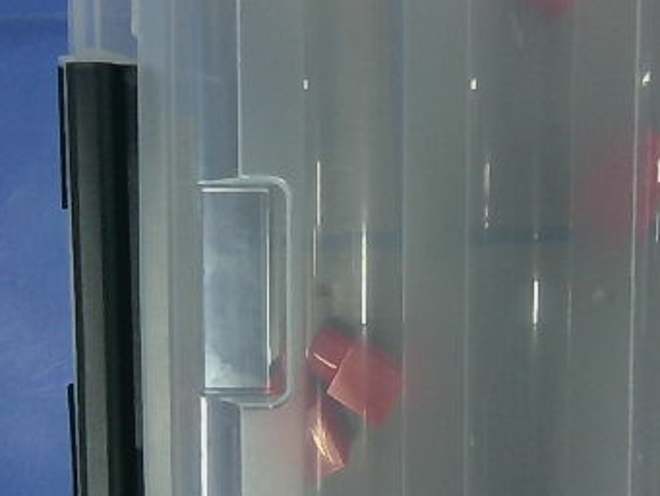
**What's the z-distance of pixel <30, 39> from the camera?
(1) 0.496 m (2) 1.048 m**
(1)

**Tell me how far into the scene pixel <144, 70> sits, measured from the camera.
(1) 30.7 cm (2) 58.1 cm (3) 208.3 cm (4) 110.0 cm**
(1)

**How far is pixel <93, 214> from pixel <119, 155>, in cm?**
2.1 cm

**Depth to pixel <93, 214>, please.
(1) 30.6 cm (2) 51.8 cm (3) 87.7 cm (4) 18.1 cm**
(1)

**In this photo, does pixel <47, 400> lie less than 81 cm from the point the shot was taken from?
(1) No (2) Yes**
(2)

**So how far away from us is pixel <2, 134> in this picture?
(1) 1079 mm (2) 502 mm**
(2)

